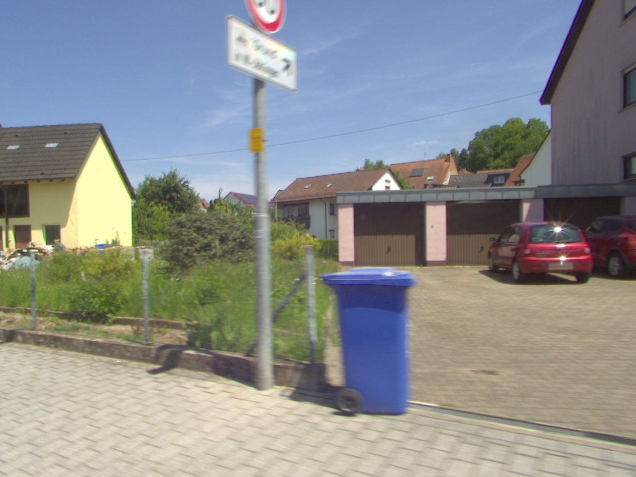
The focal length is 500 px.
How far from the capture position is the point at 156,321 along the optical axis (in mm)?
6362

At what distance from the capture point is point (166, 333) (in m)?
6.29

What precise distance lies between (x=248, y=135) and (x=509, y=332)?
4.58 m

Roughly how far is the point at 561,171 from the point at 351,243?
38.0ft

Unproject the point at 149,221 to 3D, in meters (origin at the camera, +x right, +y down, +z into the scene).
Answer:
(-16.28, -1.53, 46.65)

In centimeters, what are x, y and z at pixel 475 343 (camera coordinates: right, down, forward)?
(191, 125, 624)

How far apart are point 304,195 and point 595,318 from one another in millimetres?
53300

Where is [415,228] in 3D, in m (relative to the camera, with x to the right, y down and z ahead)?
(3.36, -0.33, 17.68)

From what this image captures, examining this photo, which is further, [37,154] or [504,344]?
[37,154]

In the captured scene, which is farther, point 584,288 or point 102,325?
point 584,288

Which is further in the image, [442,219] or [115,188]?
[115,188]

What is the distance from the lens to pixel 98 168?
963 inches

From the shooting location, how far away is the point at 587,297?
392 inches

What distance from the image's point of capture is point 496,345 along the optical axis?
615cm

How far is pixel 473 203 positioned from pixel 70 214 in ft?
58.1

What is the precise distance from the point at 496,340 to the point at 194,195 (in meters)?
63.6

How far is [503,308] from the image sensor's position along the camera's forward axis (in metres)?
8.87

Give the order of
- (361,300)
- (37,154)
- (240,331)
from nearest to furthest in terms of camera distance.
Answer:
1. (361,300)
2. (240,331)
3. (37,154)

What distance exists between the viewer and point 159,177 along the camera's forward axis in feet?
220

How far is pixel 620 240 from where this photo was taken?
1291 centimetres

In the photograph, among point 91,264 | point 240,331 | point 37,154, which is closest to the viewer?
point 240,331

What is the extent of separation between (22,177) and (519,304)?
22.0 m

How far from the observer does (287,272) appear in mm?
11029
